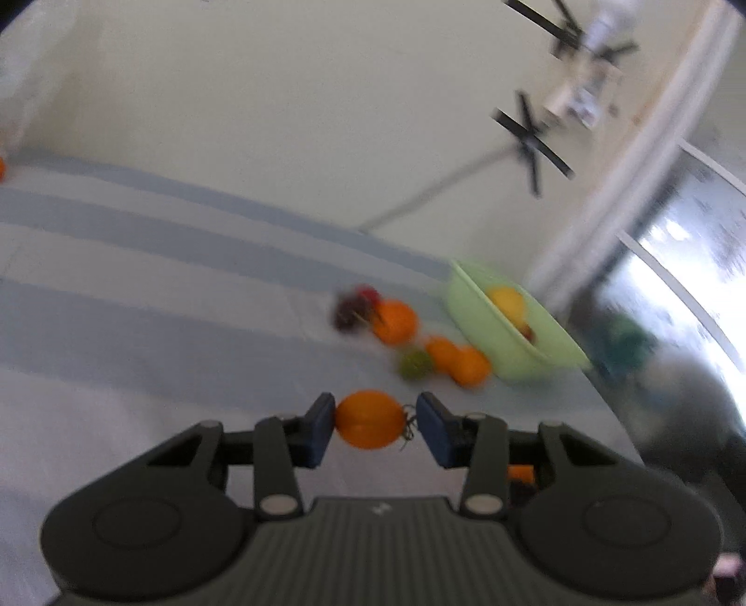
Operator: width of the green fruit at x=415, y=362 less than 5cm?
Robot: yep
Operator: If someone dragged the green fruit at x=415, y=362 to the big yellow fruit at x=506, y=297, would that drag bring the object closer to the camera or farther from it?
Robot: farther
Operator: Does the big yellow fruit at x=506, y=297 have to shift right or left so it's in the horizontal middle of the photo?
Robot: left
